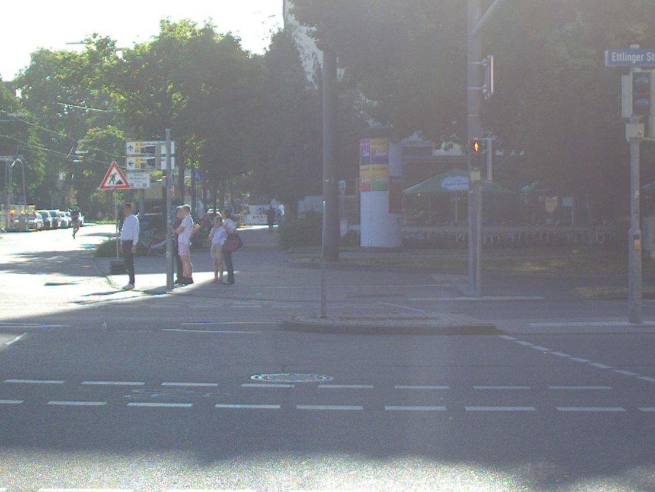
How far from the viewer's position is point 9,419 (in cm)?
1517

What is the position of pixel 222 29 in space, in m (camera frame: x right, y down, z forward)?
(-3.95, -8.07, 76.44)

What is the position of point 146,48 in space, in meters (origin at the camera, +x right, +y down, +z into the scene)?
(-7.02, -7.57, 78.46)

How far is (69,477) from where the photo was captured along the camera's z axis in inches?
471

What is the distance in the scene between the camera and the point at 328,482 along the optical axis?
1196 centimetres

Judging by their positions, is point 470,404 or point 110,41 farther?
point 110,41

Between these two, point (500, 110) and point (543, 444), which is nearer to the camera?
point (543, 444)

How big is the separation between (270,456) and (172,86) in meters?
64.1

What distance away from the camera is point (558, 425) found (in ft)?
50.6

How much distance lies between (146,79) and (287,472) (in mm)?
64673

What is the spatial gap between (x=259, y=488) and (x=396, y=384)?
6.87 meters

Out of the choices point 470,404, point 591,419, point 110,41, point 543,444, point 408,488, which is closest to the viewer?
point 408,488

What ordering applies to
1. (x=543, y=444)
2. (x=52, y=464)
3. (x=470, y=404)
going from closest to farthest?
(x=52, y=464), (x=543, y=444), (x=470, y=404)

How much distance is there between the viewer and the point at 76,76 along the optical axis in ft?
259

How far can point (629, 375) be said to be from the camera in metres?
19.4

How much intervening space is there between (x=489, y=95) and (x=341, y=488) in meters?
29.5

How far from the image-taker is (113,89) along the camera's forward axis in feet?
259

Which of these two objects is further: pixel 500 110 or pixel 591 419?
pixel 500 110

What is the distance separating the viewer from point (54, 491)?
37.3ft

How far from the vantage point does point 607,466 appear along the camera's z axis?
518 inches

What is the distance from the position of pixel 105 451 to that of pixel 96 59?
66.4 metres

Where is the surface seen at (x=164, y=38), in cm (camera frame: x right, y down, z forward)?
(-636, -802, 7919)

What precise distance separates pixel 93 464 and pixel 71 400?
4.00m
